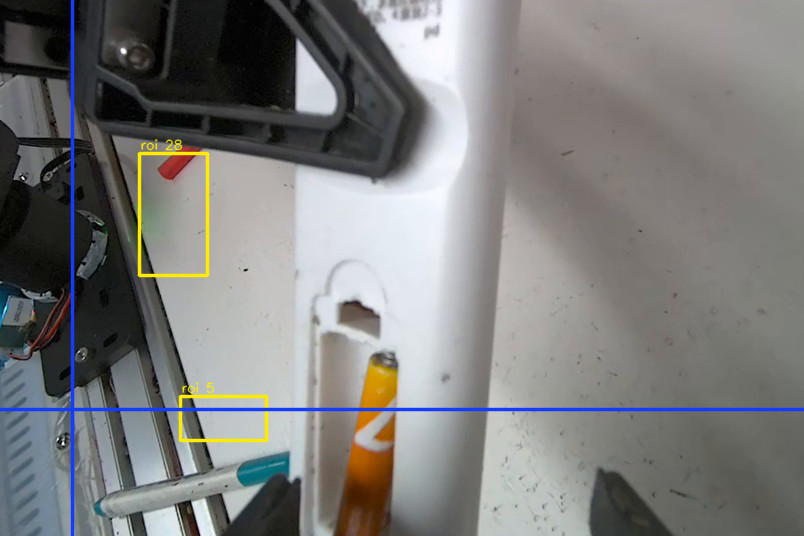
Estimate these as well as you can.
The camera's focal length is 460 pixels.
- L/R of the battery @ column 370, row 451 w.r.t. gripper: Left.
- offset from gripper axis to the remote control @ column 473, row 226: Right: 0 in, up: 2 in.
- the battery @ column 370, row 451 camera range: 4 in.
